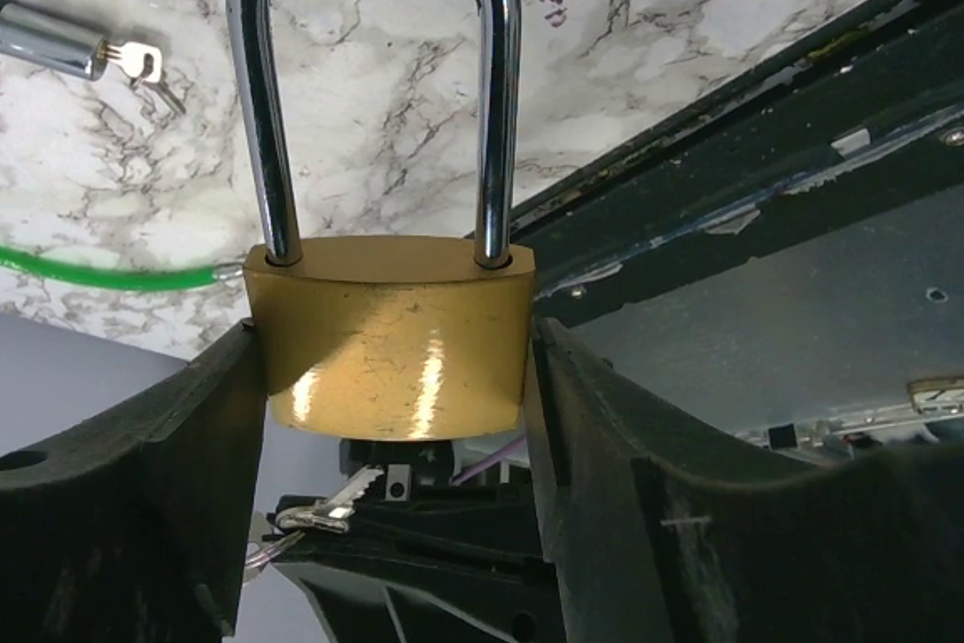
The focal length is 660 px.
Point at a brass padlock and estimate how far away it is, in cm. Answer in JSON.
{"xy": [393, 336], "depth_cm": 12.7}
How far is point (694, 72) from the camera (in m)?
0.289
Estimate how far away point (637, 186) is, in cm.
37.0
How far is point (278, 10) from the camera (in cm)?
27.4
